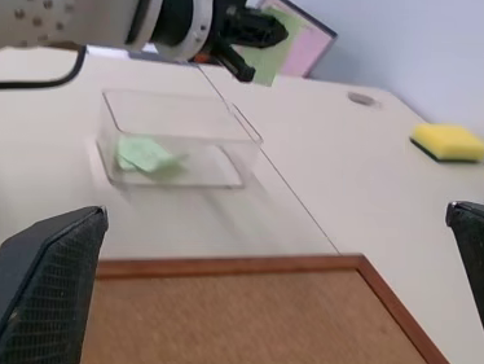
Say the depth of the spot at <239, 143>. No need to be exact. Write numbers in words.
Five hundred nine millimetres.

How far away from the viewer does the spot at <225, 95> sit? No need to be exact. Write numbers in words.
Six hundred ninety-seven millimetres.

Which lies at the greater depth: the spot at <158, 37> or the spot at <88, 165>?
The spot at <88, 165>.

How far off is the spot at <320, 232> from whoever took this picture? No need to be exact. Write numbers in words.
Four hundred seventy-seven millimetres.

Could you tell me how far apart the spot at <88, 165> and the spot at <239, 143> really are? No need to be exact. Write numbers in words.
One hundred forty-seven millimetres.

